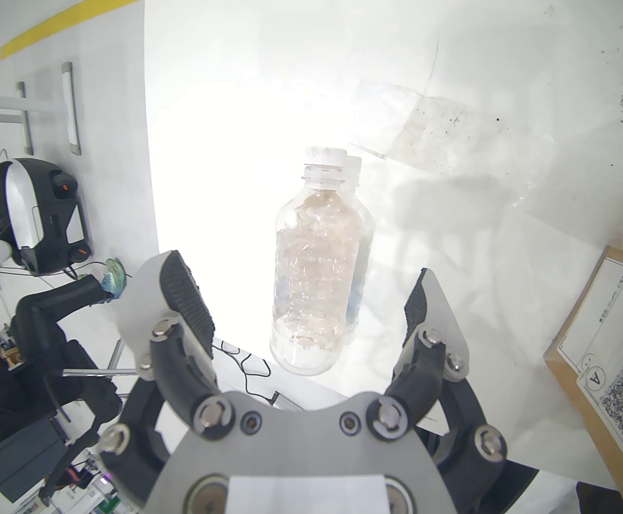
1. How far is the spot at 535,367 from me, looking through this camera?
177 millimeters
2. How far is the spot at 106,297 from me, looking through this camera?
1441 millimeters
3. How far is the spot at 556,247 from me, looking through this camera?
149 millimeters
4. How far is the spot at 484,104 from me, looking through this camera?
142 millimeters
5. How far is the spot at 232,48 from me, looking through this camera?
192 millimeters
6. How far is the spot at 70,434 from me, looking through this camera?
3590 millimeters
